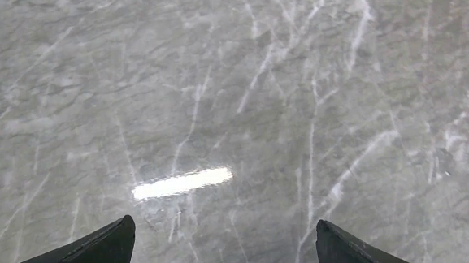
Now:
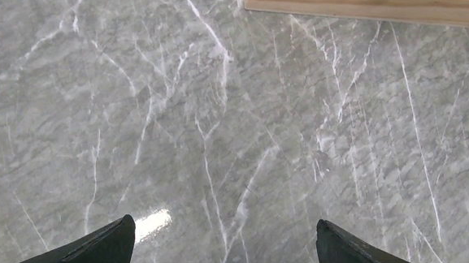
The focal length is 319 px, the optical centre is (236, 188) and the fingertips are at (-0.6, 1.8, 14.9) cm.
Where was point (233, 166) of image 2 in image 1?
[340, 141]
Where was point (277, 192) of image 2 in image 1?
[381, 183]
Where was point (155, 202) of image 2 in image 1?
[248, 158]
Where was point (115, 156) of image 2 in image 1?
[219, 99]
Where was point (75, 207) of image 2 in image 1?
[168, 142]
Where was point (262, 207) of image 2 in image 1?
[359, 194]
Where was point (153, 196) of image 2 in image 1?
[247, 151]
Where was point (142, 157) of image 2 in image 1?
[247, 106]
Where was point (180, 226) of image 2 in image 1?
[267, 190]
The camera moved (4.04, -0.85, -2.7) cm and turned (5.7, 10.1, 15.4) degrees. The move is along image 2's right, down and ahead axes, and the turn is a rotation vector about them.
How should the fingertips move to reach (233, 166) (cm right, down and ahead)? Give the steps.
In image 1: (340, 141)
Lens distortion: small
Corrected for the turn = (340, 141) rotated by (-5.7, -10.1, -15.4) degrees = (269, 157)
Parallax in x = 269 - 233 = 36 px
Pixels from centre = 269 - 236 = 33 px
Depth = (focal length * move right - pixels from centre * move ahead) / parallax = (319 * 4.04 - 33 * (-2.7)) / 36 = (1288.76 - (-89.1)) / 36 = 1377.86 / 36 = 38.3 cm
Right of the camera = (x - centre x) * depth / focal length = (233 - 236) * 38.3 / 319 = -0.4 cm
Down from the camera = (y - centre y) * depth / focal length = (166 - 188) * 38.3 / 319 = -2.6 cm
Offset = (right, down, depth) - fingertips = (-0.4, -2.6, 38.3) - (-0.6, 1.8, 14.9) = (0.2, -4.4, 23.4) cm
Would closing now pinch that exact spot? no
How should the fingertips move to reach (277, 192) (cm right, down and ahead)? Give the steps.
In image 1: (381, 183)
Lens distortion: small
Corrected for the turn = (381, 183) rotated by (-5.7, -10.1, -15.4) degrees = (316, 185)
Parallax in x = 316 - 277 = 39 px
Pixels from centre = 316 - 236 = 80 px
Depth = (focal length * move right - pixels from centre * move ahead) / parallax = (319 * 4.04 - 80 * (-2.7)) / 39 = (1288.76 - (-216)) / 39 = 1504.76 / 39 = 38.6 cm
Right of the camera = (x - centre x) * depth / focal length = (277 - 236) * 38.6 / 319 = 5.0 cm
Down from the camera = (y - centre y) * depth / focal length = (192 - 188) * 38.6 / 319 = 0.5 cm
Offset = (right, down, depth) - fingertips = (5.0, 0.5, 38.6) - (-0.6, 1.8, 14.9) = (5.6, -1.3, 23.7) cm
Would closing now pinch that exact spot? no
